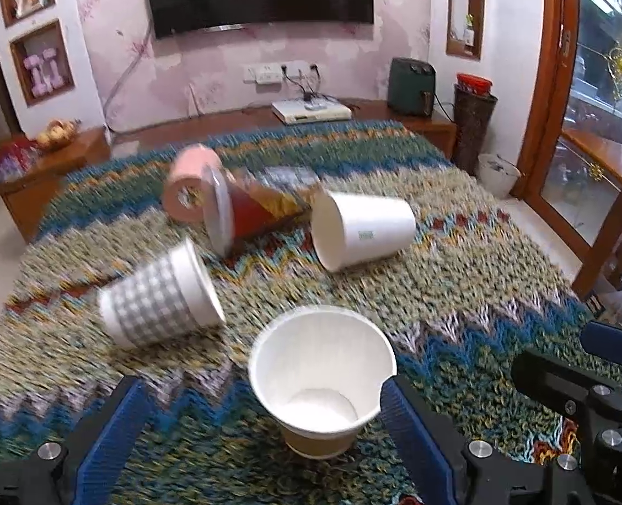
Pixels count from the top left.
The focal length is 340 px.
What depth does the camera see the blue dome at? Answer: There isn't a blue dome in this view.
Measure the pink toilet roll at (191, 182) to point (184, 356), straight line. Answer: Approx. 19.1 cm
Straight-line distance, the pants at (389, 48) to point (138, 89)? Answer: I don't see the pants anywhere in the frame.
